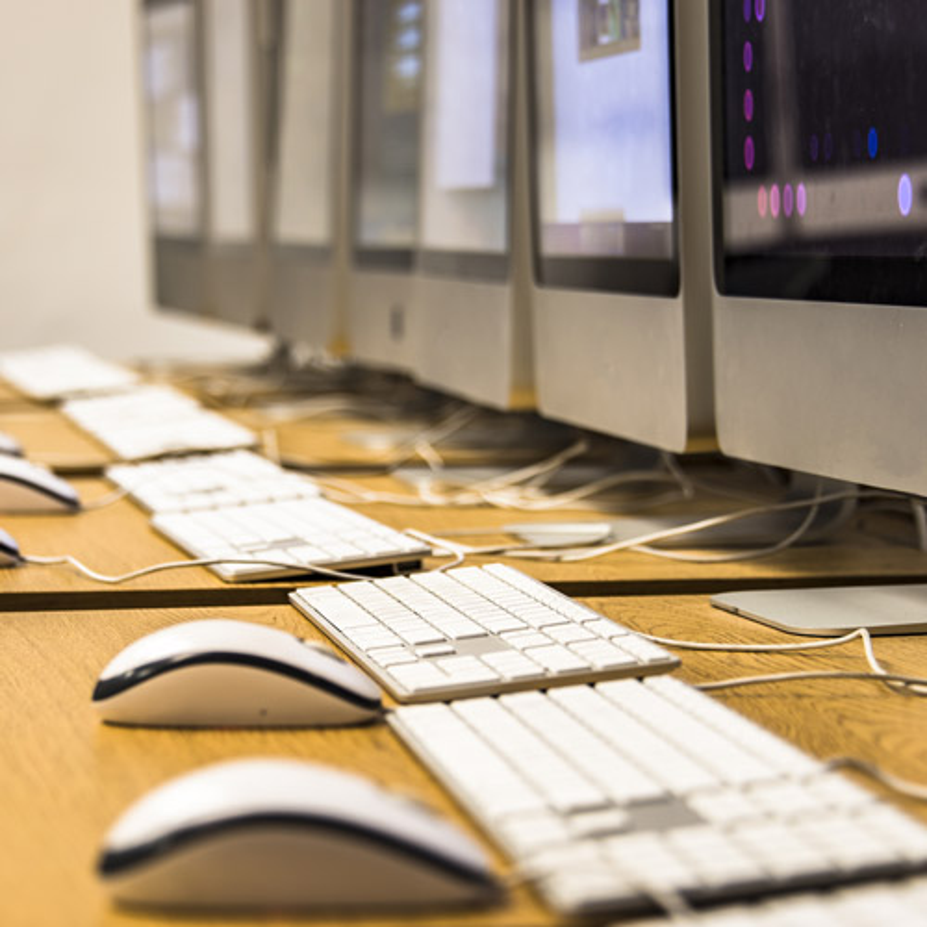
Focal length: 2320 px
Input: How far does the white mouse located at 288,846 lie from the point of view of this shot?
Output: ~665mm
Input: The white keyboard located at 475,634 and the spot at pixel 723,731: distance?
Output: ~150mm
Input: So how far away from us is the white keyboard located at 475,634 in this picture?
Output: ~902mm
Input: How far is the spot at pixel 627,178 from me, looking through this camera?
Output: ~1215mm
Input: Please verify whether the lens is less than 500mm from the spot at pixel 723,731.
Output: no
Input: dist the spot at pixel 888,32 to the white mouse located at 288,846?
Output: ~461mm
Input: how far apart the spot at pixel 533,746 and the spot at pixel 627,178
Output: ~516mm
